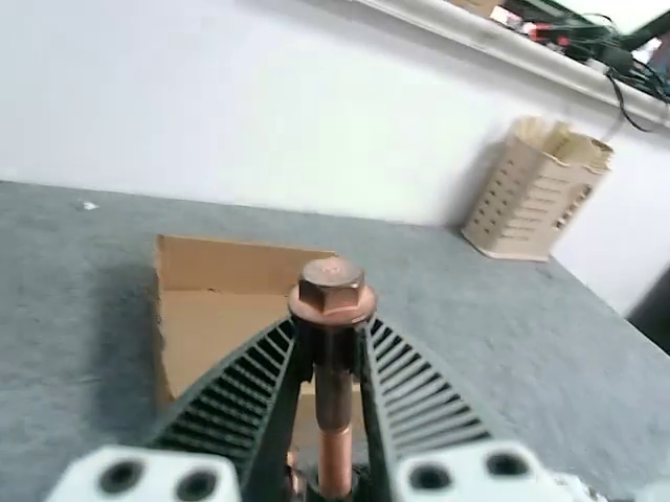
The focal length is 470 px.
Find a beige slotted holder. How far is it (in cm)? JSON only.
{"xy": [545, 175], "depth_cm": 64.3}
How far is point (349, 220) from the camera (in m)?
0.623
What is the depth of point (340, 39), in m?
0.483
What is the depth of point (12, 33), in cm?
36.7
